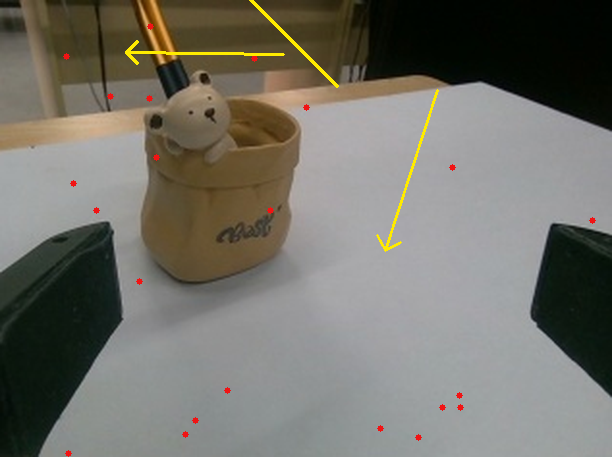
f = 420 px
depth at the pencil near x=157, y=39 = 215 mm
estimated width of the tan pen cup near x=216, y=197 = 73 mm
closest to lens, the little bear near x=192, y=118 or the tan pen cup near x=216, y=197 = the little bear
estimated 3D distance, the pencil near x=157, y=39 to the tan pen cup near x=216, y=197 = 93 mm
